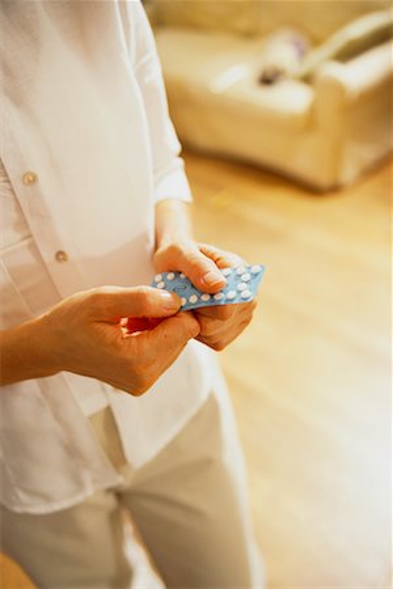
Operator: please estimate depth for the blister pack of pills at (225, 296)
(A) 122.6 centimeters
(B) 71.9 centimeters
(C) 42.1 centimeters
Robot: B
